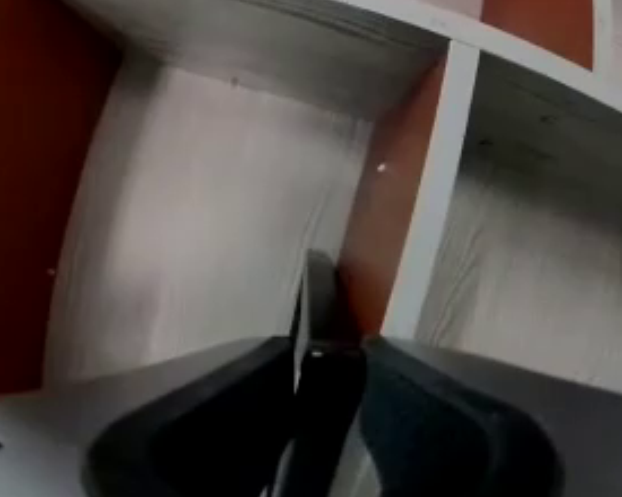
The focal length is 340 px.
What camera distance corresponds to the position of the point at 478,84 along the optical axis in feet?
0.405

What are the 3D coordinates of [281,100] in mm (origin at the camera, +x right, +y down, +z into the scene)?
(-21, -102, 222)

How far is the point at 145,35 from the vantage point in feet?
0.542

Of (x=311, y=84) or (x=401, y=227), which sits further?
(x=311, y=84)

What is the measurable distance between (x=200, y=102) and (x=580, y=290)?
0.348 meters

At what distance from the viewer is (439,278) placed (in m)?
0.254

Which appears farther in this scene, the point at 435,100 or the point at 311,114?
the point at 311,114

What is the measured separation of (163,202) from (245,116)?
8.6cm

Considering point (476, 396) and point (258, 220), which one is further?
point (258, 220)

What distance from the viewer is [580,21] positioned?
10.9cm

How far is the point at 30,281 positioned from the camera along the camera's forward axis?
8.04 inches

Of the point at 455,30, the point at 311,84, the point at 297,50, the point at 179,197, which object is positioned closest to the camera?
the point at 455,30

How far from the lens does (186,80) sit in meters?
0.217

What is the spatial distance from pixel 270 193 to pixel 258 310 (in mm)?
85

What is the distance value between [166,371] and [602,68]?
0.189 meters

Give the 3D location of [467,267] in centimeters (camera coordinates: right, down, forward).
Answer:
(11.9, 1.8, 25.1)

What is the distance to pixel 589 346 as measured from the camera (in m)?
0.280

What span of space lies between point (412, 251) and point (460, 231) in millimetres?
156

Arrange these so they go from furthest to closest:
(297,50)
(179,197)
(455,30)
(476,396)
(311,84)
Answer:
(179,197) → (311,84) → (297,50) → (455,30) → (476,396)

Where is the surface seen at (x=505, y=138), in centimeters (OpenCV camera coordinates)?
(11.6, -6.1, 17.8)

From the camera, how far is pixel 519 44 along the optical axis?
0.098 meters

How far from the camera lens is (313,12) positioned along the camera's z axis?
107mm

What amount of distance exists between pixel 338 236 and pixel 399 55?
141 millimetres
